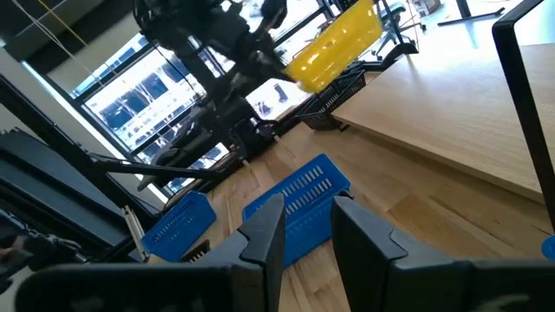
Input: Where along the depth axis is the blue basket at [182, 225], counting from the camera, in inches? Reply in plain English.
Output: From the viewpoint of this photo, the blue basket at [182, 225] is 22.6 in away.
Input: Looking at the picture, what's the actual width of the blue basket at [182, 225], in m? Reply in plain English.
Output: The real-world width of the blue basket at [182, 225] is close to 0.142 m.
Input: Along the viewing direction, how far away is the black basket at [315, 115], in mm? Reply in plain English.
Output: The depth of the black basket at [315, 115] is 608 mm.
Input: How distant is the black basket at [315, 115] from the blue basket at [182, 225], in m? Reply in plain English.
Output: As the crow flies, the blue basket at [182, 225] to the black basket at [315, 115] is 0.359 m.
